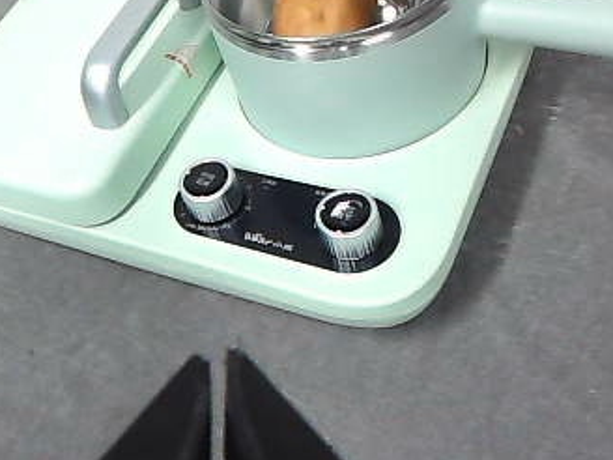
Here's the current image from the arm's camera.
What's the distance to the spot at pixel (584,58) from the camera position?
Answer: 57.2 cm
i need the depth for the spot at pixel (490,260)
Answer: 49.7 cm
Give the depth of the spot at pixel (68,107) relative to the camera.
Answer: 51.0 cm
